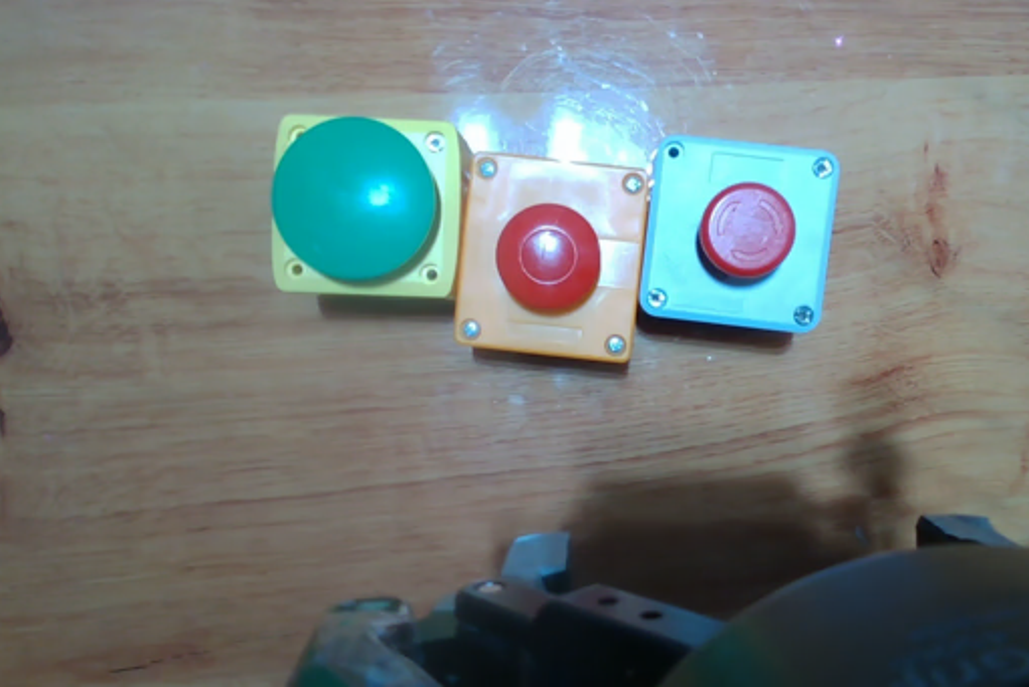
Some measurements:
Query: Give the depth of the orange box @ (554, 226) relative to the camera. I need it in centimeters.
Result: Roughly 34.2 cm.
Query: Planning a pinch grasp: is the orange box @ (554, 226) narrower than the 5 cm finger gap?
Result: No.
